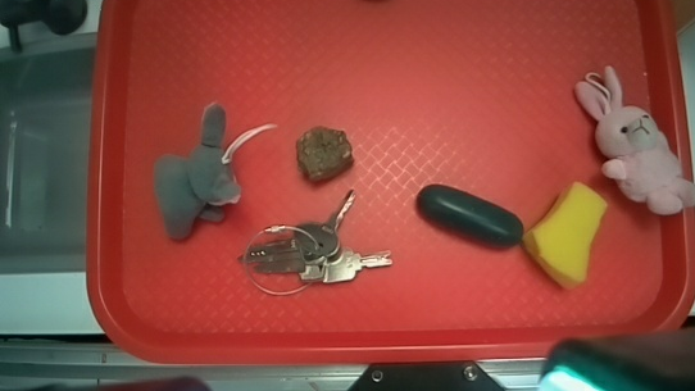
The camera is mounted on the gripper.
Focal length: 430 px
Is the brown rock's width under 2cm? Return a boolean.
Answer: false
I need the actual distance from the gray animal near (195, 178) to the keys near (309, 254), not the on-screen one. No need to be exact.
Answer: 8cm
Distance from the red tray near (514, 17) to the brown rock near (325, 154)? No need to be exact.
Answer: 17cm
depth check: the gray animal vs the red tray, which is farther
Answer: the red tray
